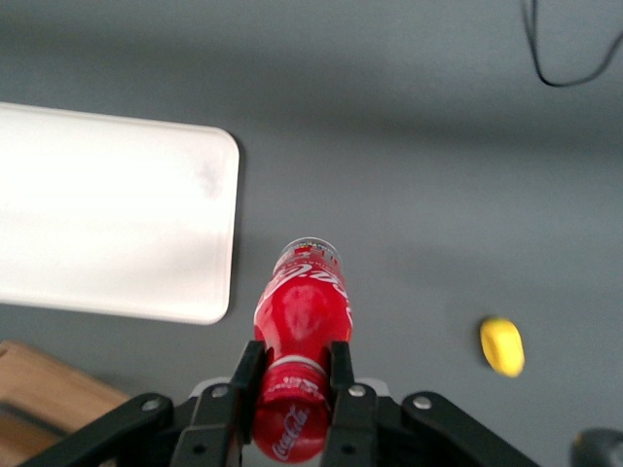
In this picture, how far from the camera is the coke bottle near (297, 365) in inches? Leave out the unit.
5.1
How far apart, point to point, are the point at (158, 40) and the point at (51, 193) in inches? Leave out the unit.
9.7
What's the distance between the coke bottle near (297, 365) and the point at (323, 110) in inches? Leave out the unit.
16.1
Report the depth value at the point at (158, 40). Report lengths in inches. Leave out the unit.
18.2
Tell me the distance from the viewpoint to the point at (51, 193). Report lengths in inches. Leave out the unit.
19.6
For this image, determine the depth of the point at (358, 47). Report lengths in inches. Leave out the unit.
18.5
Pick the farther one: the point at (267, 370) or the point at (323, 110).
point at (323, 110)
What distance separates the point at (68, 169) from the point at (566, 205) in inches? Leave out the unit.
26.6
